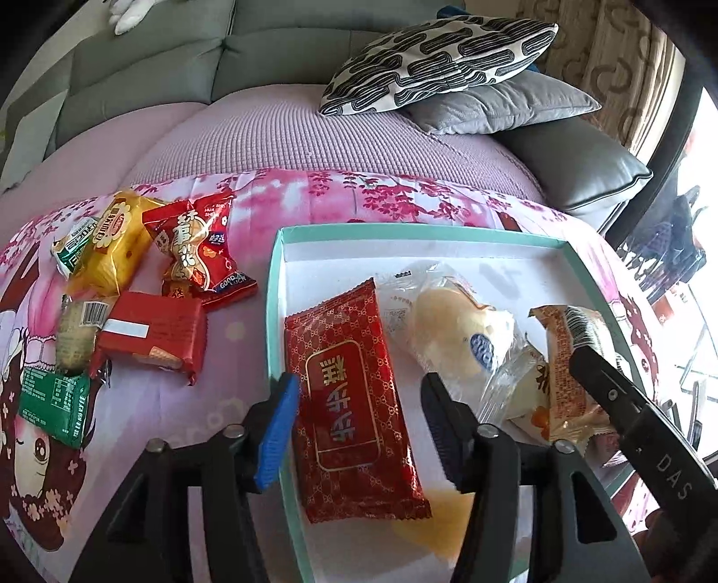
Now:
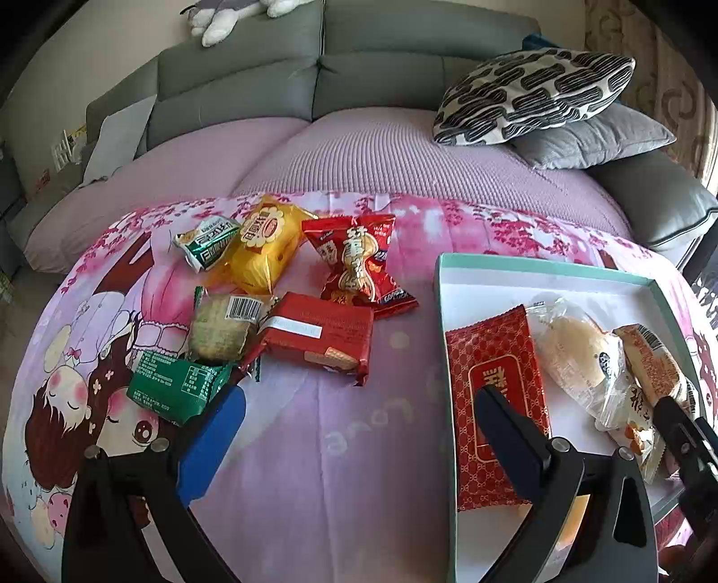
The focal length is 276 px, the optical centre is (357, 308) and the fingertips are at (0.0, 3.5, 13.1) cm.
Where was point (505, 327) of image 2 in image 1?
[348, 307]
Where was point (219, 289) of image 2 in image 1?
[82, 296]
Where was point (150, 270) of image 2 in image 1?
[35, 282]
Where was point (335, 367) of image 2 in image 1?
[168, 366]
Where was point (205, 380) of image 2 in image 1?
[66, 391]
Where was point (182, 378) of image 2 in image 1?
[51, 391]
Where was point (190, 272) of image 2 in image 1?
[62, 280]
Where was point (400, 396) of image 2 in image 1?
[234, 394]
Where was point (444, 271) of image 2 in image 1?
[288, 247]
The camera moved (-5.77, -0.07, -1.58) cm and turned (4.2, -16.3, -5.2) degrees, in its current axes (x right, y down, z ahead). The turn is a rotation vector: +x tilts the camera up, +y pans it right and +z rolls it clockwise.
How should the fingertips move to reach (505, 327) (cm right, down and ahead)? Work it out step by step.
Match in image 1: (348, 307)
Lens distortion: too large to triangulate
Estimated depth ≈ 15.6 cm
Right of the camera ≈ 9.3 cm
Down from the camera ≈ 1.2 cm
From the fingertips = (right, down, depth) - fingertips = (9.3, 1.2, 15.6) - (0.0, 3.5, 13.1) = (9.3, -2.3, 2.5) cm
Would the fingertips close on that exact spot? no
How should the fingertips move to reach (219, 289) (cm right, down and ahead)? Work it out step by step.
Match in image 1: (82, 296)
Lens distortion: too large to triangulate
Estimated depth ≈ 19.4 cm
Right of the camera ≈ -10.7 cm
Down from the camera ≈ -1.4 cm
From the fingertips = (right, down, depth) - fingertips = (-10.7, -1.4, 19.4) - (0.0, 3.5, 13.1) = (-10.7, -4.9, 6.3) cm
Would the fingertips close on that exact spot? no
